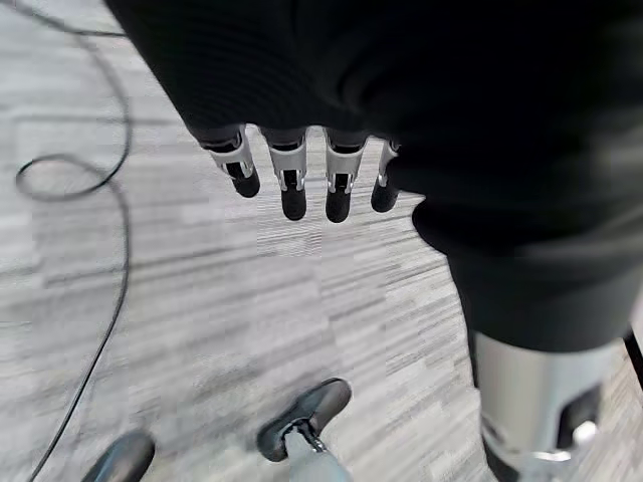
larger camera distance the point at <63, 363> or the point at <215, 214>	point at <215, 214>
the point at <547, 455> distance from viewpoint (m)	0.085
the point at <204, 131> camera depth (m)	0.096
